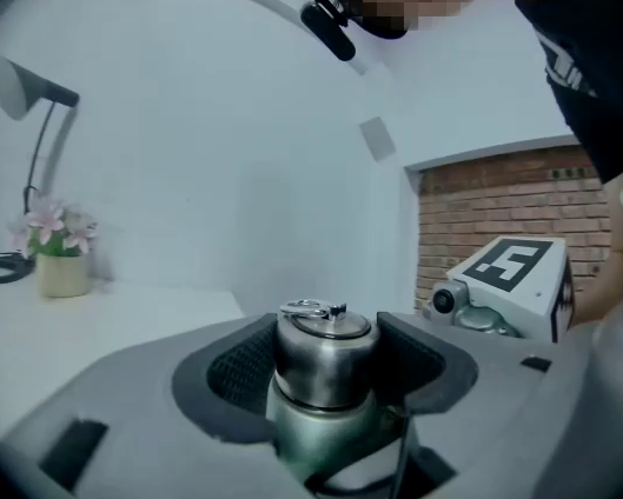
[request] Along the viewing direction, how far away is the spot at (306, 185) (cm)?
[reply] 67.2 centimeters
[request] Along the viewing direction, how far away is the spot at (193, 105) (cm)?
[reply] 40.3 centimeters
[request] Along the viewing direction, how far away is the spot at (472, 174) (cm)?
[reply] 64.3 centimeters
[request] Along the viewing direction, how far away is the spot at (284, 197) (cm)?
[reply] 62.1 centimeters
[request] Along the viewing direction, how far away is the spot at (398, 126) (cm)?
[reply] 84.0 centimeters
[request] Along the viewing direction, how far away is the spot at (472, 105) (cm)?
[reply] 48.8 centimeters
